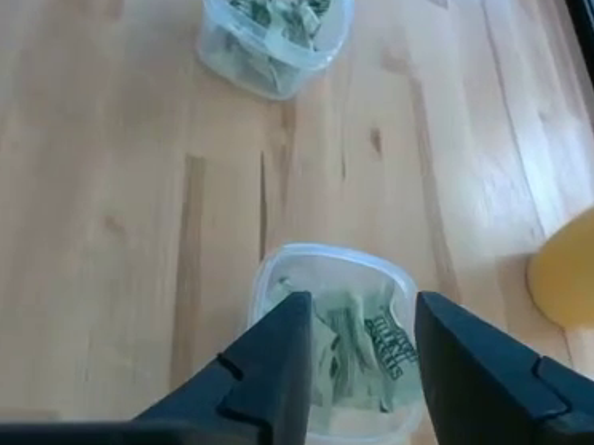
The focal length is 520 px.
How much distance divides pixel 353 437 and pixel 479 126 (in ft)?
0.927

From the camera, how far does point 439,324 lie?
9.2cm

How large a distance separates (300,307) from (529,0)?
21.93 inches

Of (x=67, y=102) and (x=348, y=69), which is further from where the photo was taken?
(x=348, y=69)

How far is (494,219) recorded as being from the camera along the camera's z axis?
37.6cm

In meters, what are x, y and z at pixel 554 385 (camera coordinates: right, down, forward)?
(0.034, 0.022, 0.066)

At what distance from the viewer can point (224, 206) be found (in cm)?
28.9

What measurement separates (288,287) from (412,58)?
25.9 cm

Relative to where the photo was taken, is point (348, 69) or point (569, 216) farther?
point (569, 216)

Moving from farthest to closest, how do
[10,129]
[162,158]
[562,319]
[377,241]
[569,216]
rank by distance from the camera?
[569,216], [562,319], [377,241], [162,158], [10,129]

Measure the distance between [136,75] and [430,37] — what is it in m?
0.252

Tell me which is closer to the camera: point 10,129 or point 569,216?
point 10,129

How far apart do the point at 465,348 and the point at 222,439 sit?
0.177ft

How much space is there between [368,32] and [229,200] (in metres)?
0.195

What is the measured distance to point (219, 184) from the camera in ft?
0.963

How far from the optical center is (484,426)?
0.243 ft

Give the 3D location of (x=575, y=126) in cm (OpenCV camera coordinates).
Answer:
(26.1, -9.0, 47.3)

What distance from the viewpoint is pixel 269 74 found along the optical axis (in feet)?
1.028

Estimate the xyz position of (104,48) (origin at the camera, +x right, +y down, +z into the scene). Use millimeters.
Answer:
(-107, -97, 298)

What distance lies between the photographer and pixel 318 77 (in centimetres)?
35.9

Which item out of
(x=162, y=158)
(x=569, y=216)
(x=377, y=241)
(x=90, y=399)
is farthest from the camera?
(x=569, y=216)

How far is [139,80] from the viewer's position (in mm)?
299

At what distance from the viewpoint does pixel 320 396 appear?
0.777ft
